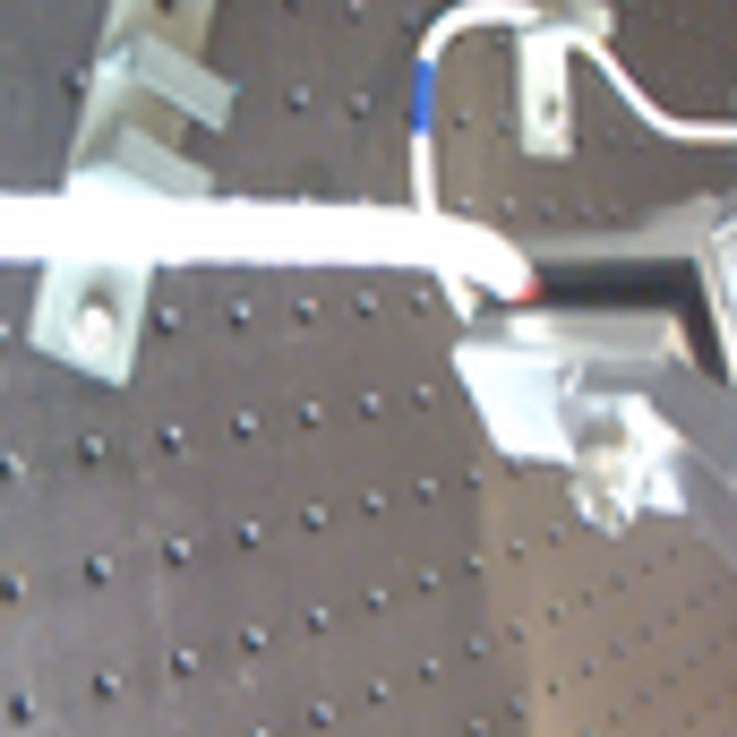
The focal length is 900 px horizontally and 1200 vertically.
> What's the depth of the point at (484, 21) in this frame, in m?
0.326 m
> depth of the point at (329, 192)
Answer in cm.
27.9 cm
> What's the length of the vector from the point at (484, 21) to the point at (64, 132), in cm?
17.0 cm
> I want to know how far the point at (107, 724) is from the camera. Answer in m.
0.230 m
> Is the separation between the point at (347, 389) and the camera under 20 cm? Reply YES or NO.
NO
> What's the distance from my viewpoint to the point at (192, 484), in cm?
24.7 cm
